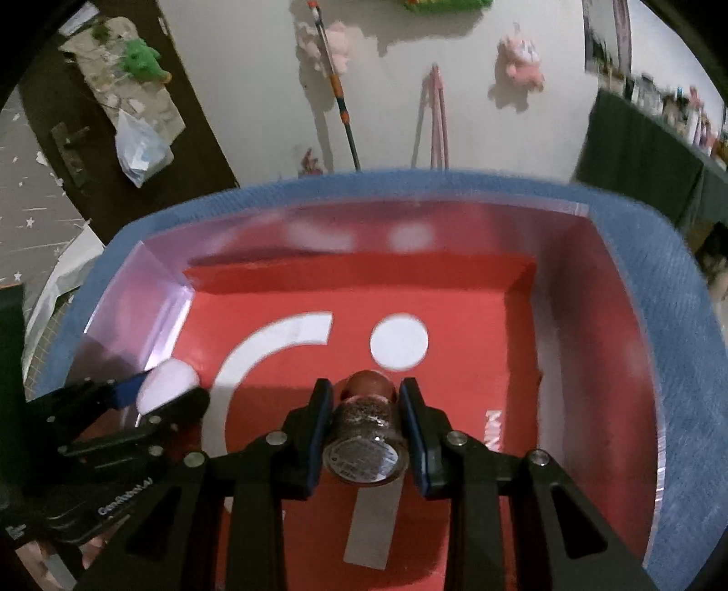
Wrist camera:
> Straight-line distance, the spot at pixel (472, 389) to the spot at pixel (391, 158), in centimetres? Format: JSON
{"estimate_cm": 128.6}
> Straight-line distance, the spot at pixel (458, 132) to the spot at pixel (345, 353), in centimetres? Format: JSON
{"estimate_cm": 124.1}
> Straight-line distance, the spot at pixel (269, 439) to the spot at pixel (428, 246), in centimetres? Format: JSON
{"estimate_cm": 11.8}
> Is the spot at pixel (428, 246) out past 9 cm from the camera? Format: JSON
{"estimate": true}
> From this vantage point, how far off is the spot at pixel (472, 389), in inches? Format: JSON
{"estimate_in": 5.1}
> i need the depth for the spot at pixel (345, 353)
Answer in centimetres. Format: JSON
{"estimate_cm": 15.9}
